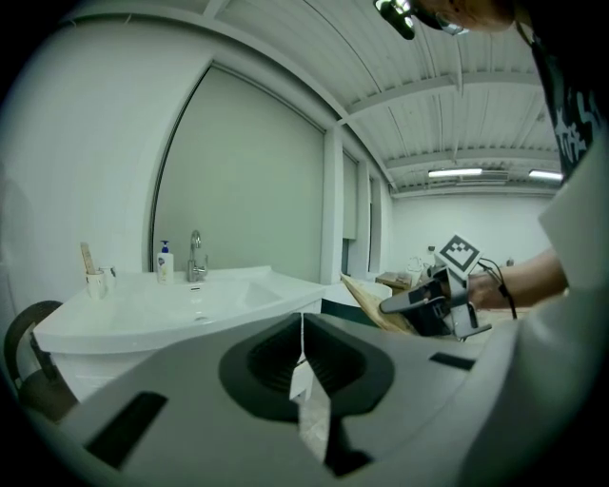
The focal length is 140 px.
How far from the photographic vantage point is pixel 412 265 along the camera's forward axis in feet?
10.527

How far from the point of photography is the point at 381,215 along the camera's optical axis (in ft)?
9.442

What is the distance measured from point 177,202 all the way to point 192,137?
18.11 inches

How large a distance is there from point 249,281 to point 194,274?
0.986 feet

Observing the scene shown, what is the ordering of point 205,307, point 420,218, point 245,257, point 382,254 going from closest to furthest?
point 205,307 → point 245,257 → point 382,254 → point 420,218

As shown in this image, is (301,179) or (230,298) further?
(301,179)

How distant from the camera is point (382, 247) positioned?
2.930 metres

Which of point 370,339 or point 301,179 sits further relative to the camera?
point 301,179

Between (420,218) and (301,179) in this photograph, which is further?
(420,218)

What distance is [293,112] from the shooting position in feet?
4.327

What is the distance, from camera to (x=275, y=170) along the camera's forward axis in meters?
1.194

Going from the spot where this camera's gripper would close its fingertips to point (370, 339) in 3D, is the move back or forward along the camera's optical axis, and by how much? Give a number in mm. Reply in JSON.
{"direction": "back", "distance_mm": 45}

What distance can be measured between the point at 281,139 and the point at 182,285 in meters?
1.437

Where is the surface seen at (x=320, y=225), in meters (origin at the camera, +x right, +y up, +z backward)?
(0.193, 0.197, -1.676)

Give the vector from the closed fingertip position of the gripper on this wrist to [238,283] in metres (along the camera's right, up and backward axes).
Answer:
(-0.366, -0.174, -0.619)

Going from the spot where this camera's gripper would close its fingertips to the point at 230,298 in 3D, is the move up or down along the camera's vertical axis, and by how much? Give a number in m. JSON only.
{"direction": "down", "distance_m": 0.240}

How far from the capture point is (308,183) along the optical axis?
151.7cm

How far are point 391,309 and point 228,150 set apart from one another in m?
1.249

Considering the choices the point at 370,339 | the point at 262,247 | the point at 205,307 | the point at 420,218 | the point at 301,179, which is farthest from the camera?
the point at 420,218

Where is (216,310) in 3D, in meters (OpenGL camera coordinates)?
(-0.430, -0.336, -0.604)

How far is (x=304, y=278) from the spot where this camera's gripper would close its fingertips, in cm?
141.3

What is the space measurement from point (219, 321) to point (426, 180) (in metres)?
4.879

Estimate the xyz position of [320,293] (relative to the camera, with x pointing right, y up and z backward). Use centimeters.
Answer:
(7.6, -23.7, -64.1)

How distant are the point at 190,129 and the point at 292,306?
1.240 metres

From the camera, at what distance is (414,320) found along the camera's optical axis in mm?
192

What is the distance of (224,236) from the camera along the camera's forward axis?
2.957ft

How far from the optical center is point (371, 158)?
251.1 centimetres
